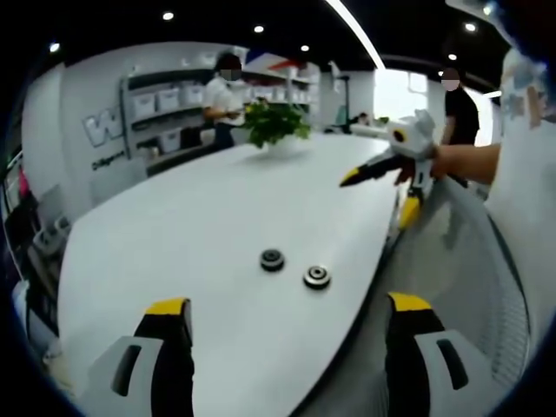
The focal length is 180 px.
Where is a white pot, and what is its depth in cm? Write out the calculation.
Location: (284, 147)
Endpoints: (269, 153), (297, 141)
Size in pixels = sqrt((297 - 269)^2 + (153 - 141)^2) = 30 px
Physical size ≈ 16.2 cm
Distance from the camera = focal length * physical size / size in pixels = 180 * 16.2 / 30 = 97.2 cm
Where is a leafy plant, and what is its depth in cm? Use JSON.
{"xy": [271, 122], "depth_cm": 80.9}
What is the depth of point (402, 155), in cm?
26.1
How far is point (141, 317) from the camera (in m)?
0.208
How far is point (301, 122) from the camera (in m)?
0.820
